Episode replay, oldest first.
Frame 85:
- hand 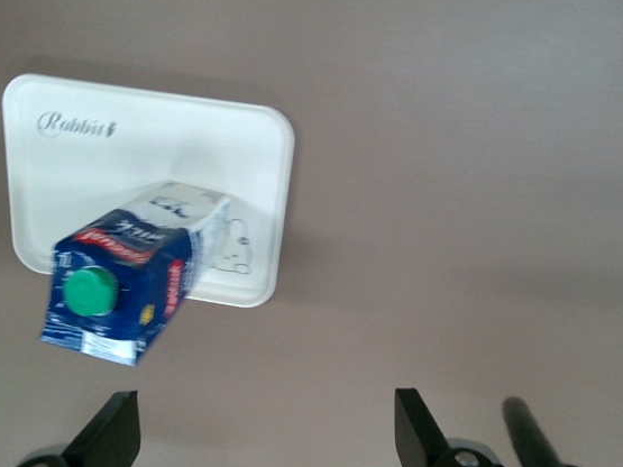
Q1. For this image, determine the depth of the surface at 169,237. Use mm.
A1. 337 mm, roughly.

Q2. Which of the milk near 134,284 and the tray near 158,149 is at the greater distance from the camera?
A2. That's the tray.

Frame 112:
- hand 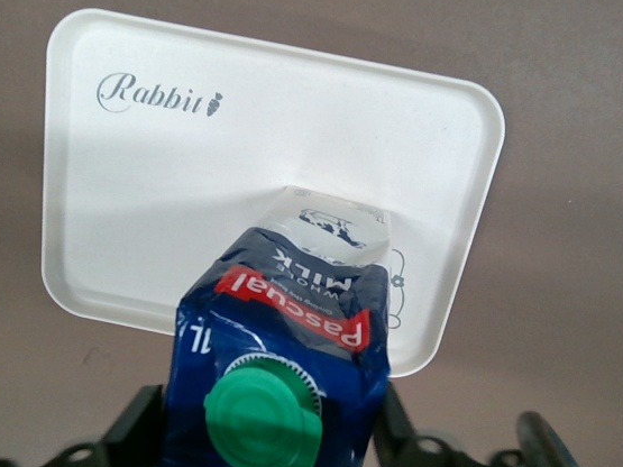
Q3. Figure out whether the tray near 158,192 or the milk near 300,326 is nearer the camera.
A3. The closer one is the milk.

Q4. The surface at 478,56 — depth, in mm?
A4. Roughly 285 mm from the viewpoint.

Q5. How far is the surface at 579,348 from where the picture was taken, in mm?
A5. Close to 338 mm.

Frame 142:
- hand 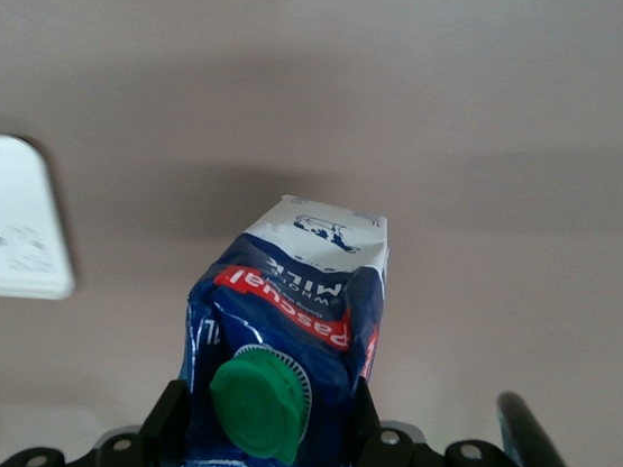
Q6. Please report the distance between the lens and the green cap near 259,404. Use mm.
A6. It's roughly 126 mm from the lens.

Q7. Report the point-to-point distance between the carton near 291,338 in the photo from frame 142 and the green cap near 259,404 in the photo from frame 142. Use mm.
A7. roughly 21 mm

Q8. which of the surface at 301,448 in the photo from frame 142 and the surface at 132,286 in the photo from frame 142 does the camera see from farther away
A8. The more distant is the surface at 132,286 in the photo from frame 142.

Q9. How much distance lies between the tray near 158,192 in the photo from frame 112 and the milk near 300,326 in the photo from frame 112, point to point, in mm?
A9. It comes to 213 mm.

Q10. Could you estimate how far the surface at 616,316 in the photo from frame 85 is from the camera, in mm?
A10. The depth is 471 mm.

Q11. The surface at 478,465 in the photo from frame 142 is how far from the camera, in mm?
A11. Approximately 101 mm.

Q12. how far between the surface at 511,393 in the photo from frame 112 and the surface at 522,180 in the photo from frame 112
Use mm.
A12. They're about 171 mm apart.

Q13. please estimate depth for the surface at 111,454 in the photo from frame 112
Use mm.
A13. Close to 110 mm.

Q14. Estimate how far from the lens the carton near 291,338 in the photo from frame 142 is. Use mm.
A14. Depth: 133 mm.

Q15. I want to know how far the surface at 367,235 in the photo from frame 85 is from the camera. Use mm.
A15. Approximately 465 mm.

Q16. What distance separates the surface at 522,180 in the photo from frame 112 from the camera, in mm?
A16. Its depth is about 305 mm.

